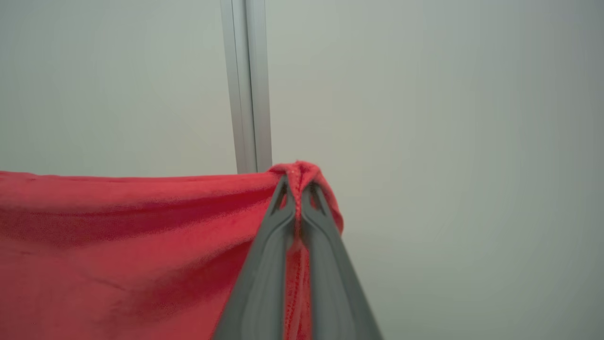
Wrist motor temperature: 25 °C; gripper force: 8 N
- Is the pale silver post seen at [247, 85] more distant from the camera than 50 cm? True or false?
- false
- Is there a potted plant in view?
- No, there isn't.
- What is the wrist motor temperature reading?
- The wrist motor temperature is 25 °C.
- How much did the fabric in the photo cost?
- Can't tell from the photo.
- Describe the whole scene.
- A grey two-fingered gripper is pinching a piece of red cloth, which extends to the left edge of the view. Behind it is a plain, pale grey surface with a silvery strip running down to the cloth.
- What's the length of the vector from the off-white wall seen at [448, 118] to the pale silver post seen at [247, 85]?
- Taking depth into account, the off-white wall seen at [448, 118] and the pale silver post seen at [247, 85] are 33.6 cm apart.
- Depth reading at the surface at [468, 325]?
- The camera sees the surface at [468, 325] at a depth of 47.3 cm.
